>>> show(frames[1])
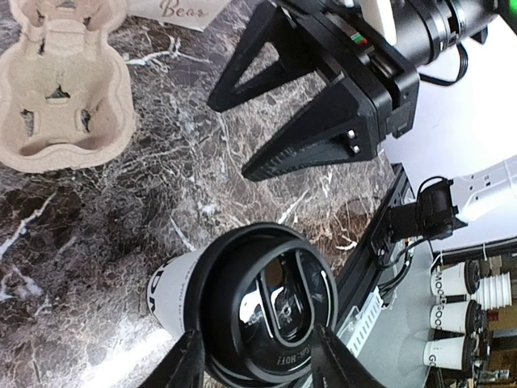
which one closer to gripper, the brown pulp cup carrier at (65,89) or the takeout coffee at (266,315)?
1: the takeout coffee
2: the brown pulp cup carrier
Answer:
1
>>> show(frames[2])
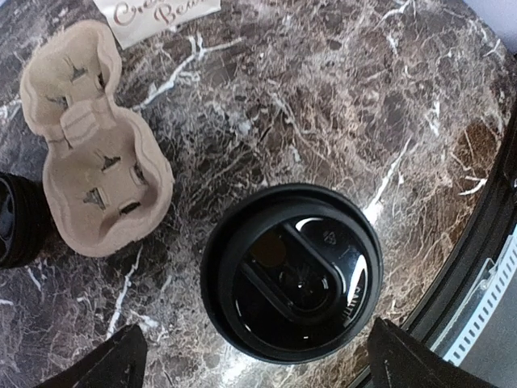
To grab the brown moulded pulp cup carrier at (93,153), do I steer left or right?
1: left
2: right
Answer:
1
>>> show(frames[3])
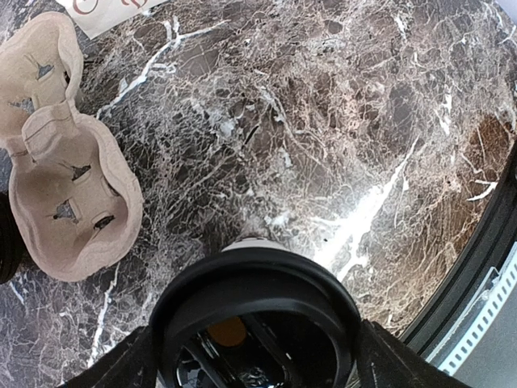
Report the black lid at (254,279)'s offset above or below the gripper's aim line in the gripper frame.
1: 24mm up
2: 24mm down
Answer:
1
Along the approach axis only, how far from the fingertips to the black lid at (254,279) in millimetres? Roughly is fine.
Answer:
9mm
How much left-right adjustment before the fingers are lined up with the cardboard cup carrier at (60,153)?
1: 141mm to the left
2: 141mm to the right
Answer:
1
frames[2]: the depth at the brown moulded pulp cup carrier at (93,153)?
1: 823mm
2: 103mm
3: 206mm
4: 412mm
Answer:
3
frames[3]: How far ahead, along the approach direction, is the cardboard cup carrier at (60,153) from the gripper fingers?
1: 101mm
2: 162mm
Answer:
1
